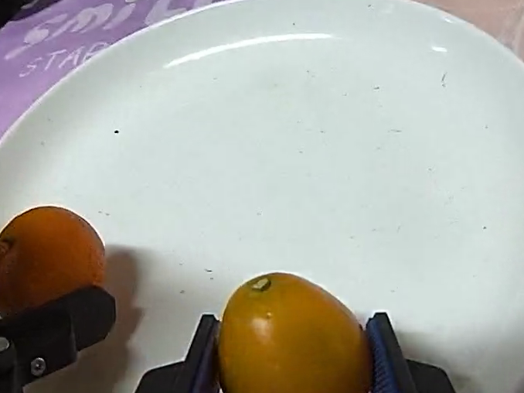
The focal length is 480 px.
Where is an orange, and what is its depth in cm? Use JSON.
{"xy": [292, 350], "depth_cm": 9.9}
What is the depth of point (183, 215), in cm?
19.1
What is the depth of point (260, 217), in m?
0.18
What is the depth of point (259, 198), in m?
0.19
